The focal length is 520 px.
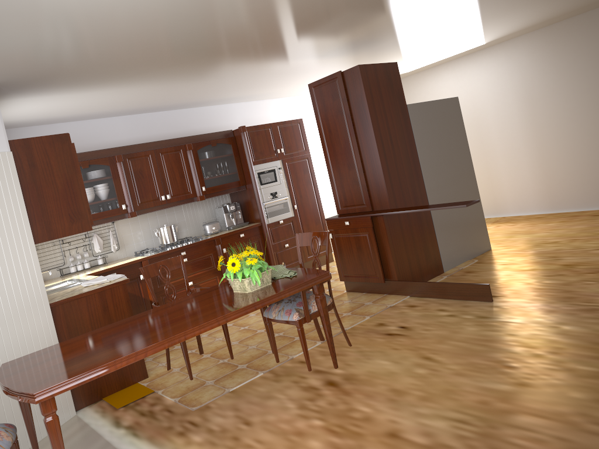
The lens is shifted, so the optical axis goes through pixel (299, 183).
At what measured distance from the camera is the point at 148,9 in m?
2.95

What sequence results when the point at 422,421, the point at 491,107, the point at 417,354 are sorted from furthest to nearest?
1. the point at 491,107
2. the point at 417,354
3. the point at 422,421

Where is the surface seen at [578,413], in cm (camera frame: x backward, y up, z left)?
(-236, -105, -127)

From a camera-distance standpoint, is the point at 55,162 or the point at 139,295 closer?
the point at 55,162

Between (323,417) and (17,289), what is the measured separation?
221 centimetres

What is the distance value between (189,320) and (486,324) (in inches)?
86.2

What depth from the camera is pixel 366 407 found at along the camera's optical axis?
9.40ft

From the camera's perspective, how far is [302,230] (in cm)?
688

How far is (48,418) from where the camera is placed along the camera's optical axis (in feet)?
6.65

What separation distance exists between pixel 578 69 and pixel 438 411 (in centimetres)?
544

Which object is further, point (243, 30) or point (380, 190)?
point (380, 190)

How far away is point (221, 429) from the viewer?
3.00 meters

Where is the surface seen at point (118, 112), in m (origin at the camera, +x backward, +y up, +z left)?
(-5.87, 0.80, 2.05)

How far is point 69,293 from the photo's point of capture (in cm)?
407

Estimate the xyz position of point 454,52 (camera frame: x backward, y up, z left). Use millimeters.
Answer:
(-7148, 1802, -2139)

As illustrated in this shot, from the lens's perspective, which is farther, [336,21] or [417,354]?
[336,21]

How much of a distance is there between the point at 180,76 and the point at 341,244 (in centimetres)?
226

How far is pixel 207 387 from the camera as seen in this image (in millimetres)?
3648

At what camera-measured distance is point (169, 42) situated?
3.68m

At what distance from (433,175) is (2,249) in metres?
3.90

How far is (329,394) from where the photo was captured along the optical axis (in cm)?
313

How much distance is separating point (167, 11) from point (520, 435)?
2869mm

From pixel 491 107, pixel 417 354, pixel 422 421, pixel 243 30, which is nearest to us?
pixel 422 421
